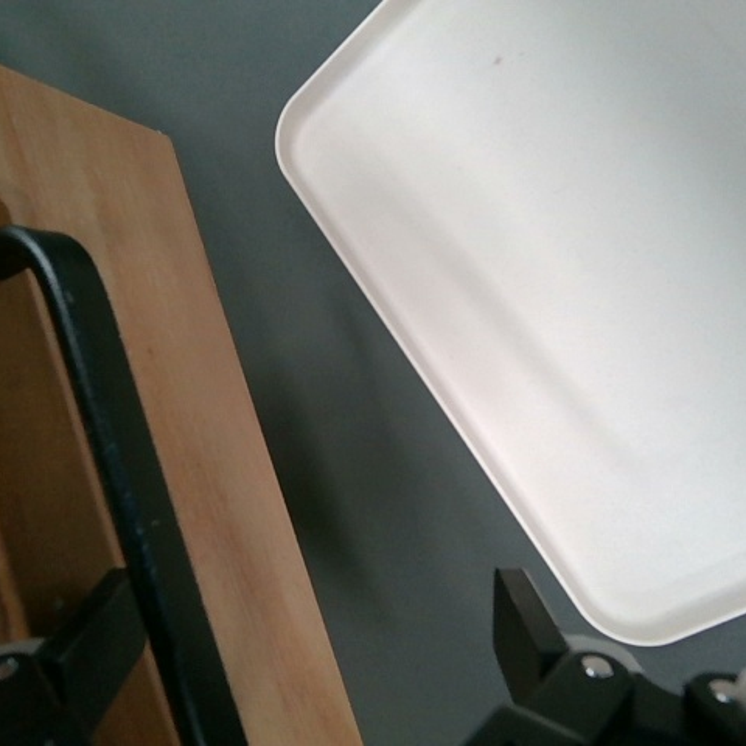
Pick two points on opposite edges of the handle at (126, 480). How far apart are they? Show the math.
True size ~ 11.3 cm
Endpoints: (4, 227), (236, 707)
Size in pixels = sqrt((236 - 4)**2 + (707 - 227)**2) = 533 px
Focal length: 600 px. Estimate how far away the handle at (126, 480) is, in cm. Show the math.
Distance = focal length * true size / size in pixels = 600 * 11.3 / 533 = 12.7 cm
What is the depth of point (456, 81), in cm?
34.3
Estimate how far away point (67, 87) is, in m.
0.461
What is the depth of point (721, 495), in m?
0.311
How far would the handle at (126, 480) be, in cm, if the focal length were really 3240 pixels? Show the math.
Distance = focal length * true size / size in pixels = 3240 * 11.3 / 533 = 68.7 cm
